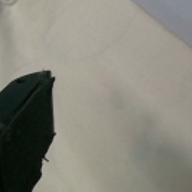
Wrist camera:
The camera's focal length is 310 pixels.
[request] Please report the distance between the lens and the cream cloth at 116,59. (in centimetres)
[reply] Roughly 19.7 centimetres.
[request] is the surface at 10,30 behind the surface at 74,74 depth-wise
[reply] Yep
[request] Give the depth of the surface at 3,80 relative to the camera. (in centimetres)
[reply] Depth: 21.0 centimetres.
[request] Which has the lower depth value, the surface at 100,173 or the surface at 181,30?
[reply] The surface at 100,173 is nearer the lens.
